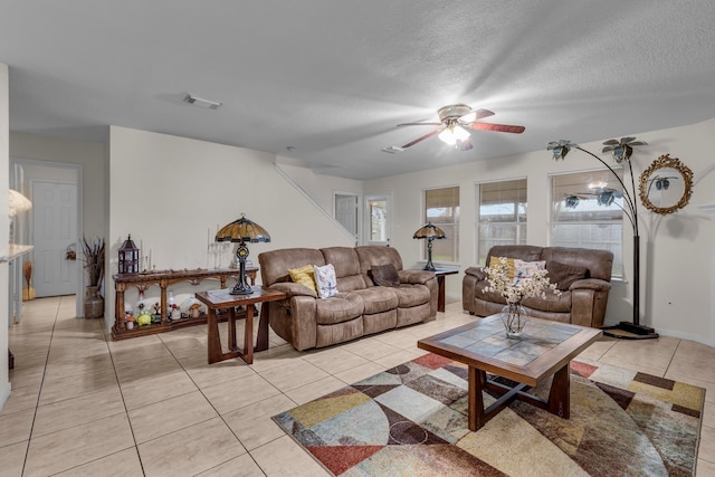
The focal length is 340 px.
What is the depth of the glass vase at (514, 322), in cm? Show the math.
Edge pixels: (514, 302), (514, 337)
Real span ≈ 26.5 cm
Span in the image = 337 - 302 = 35 px
Depth = focal length · real span / span in the image = 340 · 26.5 / 35 = 257.4 cm
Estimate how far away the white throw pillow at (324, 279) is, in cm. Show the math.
Edge pixels: (323, 265), (327, 298)
Real span ≈ 38.8 cm
Span in the image = √((327 - 323)² + (298 - 265)²) = 33 px
Depth = focal length · real span / span in the image = 340 · 38.8 / 33 = 399.8 cm
